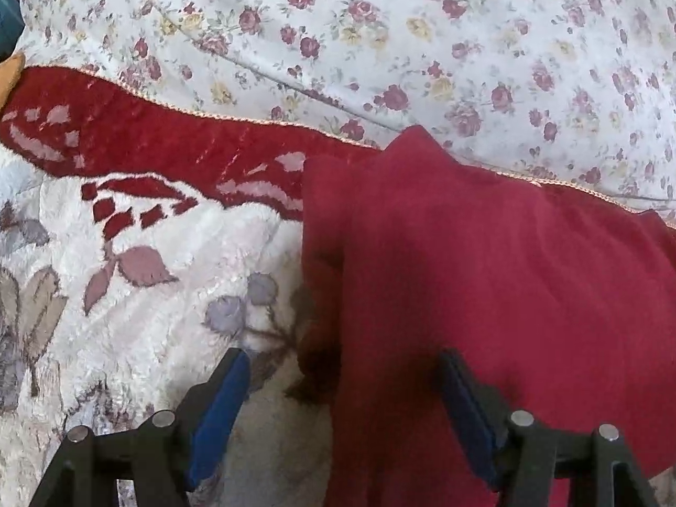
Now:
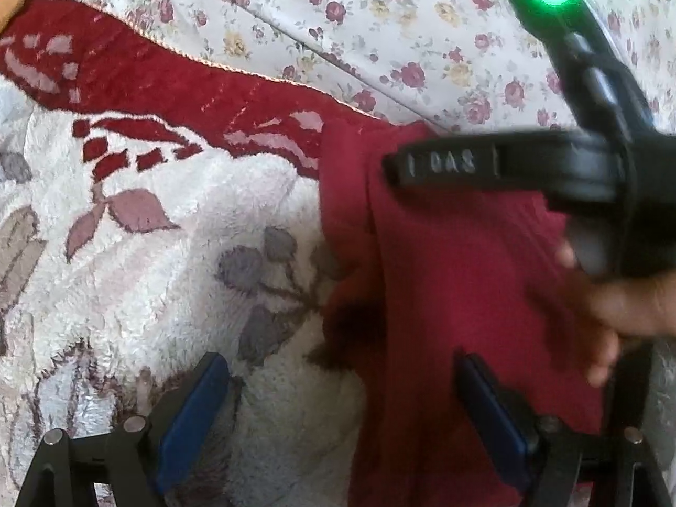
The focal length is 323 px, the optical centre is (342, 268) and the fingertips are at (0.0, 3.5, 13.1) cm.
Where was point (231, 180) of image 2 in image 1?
[219, 233]
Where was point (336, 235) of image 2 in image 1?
[312, 277]
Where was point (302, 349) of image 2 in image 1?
[282, 384]
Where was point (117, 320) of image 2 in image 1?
[128, 364]
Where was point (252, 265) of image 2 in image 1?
[235, 311]
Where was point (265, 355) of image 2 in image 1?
[251, 391]
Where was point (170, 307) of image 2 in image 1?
[170, 352]
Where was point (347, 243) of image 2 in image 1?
[325, 281]
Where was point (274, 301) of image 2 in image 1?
[258, 342]
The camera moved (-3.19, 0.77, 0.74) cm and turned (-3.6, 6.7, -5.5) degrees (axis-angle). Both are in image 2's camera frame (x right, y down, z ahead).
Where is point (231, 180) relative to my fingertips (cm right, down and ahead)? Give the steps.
In image 1: (219, 233)
Lens distortion: small
Without the rotation = (219, 233) rotated by (3.6, -6.7, 5.5) degrees = (177, 196)
Disparity in x = 177 - 231 = -54 px
Pixels from centre = 177 - 342 = -165 px
Depth = (focal length · move right - pixels from centre · move ahead) / disparity = (323 · (-3.19) - (-165) · 0.74) / (-54) = (-1030.37 - (-122.1)) / (-54) = -908.27 / (-54) = 16.8 cm
Right of the camera ≈ -6.2 cm
Down from the camera ≈ -4.9 cm
From the fingertips = (right, down, depth) - fingertips = (-6.2, -4.9, 16.8) - (0.0, 3.5, 13.1) = (-6.2, -8.4, 3.7) cm
If I closed now, would that point be between the fingertips? no
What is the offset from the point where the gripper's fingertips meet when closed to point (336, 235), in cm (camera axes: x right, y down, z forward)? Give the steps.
In image 1: (312, 277)
Lens distortion: small
Without the rotation = (312, 277) rotated by (3.6, -6.7, 5.5) degrees = (274, 252)
Disparity in x = 274 - 336 = -62 px
Pixels from centre = 274 - 342 = -68 px
Depth = (focal length · move right - pixels from centre · move ahead) / disparity = (323 · (-3.19) - (-68) · 0.74) / (-62) = (-1030.37 - (-50.32)) / (-62) = -980.05 / (-62) = 15.8 cm
Right of the camera = (x - centre x) · depth / focal length = (336 - 342) · 15.8 / 323 = -0.3 cm
Down from the camera = (y - centre y) · depth / focal length = (235 - 268) · 15.8 / 323 = -1.6 cm
From the fingertips = (right, down, depth) - fingertips = (-0.3, -1.6, 15.8) - (0.0, 3.5, 13.1) = (-0.3, -5.1, 2.7) cm
If I closed now, would that point be between the fingertips? no
